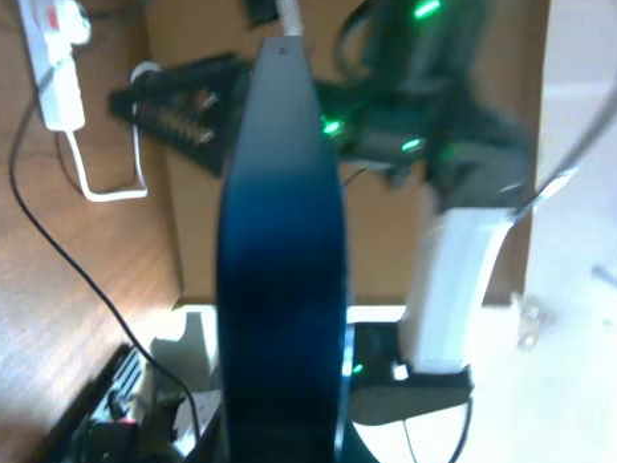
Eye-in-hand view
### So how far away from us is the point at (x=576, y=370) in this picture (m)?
2.718 m

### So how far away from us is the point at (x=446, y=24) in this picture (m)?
0.272 m

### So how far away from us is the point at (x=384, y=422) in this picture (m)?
0.430 m

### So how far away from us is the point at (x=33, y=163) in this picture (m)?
0.487 m

